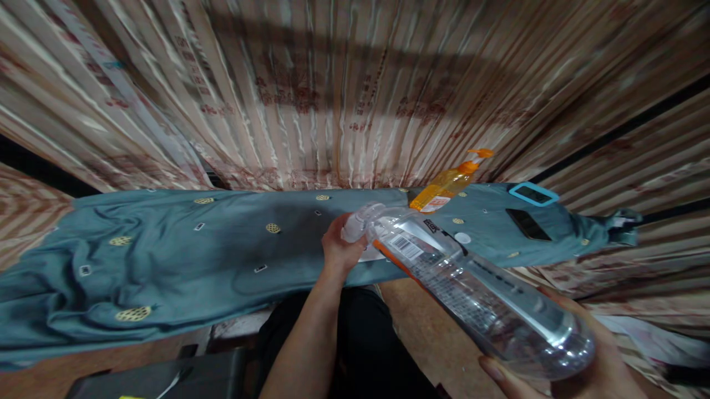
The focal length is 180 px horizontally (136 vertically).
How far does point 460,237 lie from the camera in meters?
0.514

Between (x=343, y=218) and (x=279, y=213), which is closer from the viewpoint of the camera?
(x=343, y=218)

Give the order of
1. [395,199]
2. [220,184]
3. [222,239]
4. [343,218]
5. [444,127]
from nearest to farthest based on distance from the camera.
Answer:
[343,218] < [222,239] < [395,199] < [444,127] < [220,184]

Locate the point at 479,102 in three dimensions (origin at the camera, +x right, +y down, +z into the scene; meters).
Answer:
(0.601, -0.618, 0.821)

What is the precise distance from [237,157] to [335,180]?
1.573 feet

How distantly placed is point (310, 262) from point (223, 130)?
0.777 metres

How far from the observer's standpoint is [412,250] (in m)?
0.185

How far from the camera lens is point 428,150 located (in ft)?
3.113

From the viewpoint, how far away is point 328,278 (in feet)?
0.876

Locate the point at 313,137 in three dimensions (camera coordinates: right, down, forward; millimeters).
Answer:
(-167, -413, 826)

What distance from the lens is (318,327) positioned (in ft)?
0.774

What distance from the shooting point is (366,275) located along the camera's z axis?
39.4 cm

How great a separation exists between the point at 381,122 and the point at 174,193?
852 mm

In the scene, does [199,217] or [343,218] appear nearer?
[343,218]

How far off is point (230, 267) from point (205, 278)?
0.140 ft

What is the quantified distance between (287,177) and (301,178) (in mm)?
74

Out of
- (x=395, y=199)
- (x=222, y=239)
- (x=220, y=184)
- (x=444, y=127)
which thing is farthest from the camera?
(x=220, y=184)

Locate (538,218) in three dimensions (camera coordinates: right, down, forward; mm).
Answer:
(718, 72, 674)

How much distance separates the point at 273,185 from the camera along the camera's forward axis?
38.43 inches

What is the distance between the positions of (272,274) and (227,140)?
763mm

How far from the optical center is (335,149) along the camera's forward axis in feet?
2.762

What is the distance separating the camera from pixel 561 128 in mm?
936

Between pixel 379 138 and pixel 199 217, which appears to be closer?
pixel 199 217
